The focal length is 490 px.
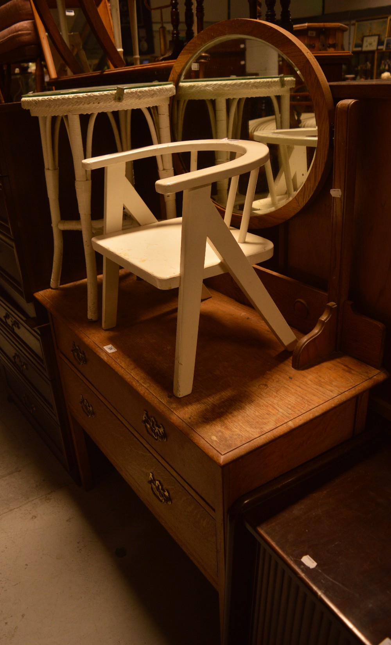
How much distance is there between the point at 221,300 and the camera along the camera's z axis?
1.53 meters

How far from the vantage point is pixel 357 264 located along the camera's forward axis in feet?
3.68

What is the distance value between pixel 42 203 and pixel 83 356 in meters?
0.52

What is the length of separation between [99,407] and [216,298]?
494 millimetres

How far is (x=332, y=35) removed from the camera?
1.89m

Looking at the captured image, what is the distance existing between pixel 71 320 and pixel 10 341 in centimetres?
82

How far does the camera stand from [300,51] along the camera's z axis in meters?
1.09

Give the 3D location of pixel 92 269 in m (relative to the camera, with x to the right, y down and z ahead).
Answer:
(-0.30, -0.15, 1.41)

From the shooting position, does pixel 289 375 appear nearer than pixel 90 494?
Yes

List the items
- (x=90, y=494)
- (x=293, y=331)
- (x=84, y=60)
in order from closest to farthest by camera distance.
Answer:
1. (x=293, y=331)
2. (x=90, y=494)
3. (x=84, y=60)

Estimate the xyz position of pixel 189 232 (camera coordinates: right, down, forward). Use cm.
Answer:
(-1, -18, 96)

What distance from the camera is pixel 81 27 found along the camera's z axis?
4703 millimetres

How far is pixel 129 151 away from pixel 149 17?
4177 mm

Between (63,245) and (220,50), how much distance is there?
2.45ft

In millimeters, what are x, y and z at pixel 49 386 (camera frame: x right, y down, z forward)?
(-549, 240, 1837)

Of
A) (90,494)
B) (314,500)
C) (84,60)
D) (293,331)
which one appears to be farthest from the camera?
(84,60)

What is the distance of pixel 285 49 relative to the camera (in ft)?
3.66

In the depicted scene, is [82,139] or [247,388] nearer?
[247,388]

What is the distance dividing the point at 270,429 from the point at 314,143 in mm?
651

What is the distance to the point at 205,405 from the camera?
106 centimetres

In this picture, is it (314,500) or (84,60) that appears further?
(84,60)

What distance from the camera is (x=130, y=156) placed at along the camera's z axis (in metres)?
1.24

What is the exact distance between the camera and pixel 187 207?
0.94 metres
